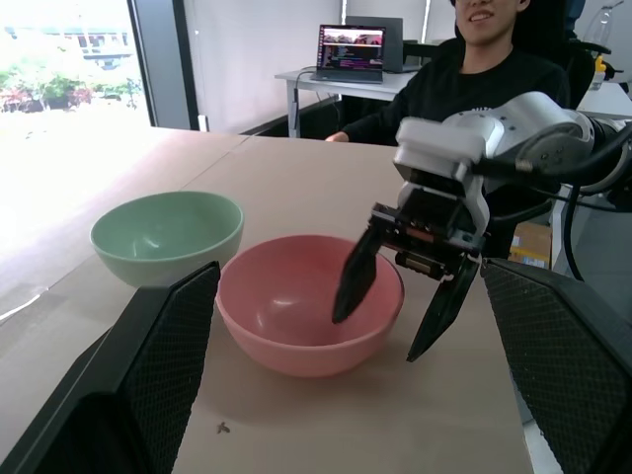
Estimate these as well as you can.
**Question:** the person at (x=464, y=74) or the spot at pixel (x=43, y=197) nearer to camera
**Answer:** the spot at pixel (x=43, y=197)

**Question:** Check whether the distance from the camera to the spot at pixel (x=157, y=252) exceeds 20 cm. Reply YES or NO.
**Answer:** YES

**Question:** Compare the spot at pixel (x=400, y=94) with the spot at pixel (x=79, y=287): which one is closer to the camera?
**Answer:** the spot at pixel (x=79, y=287)

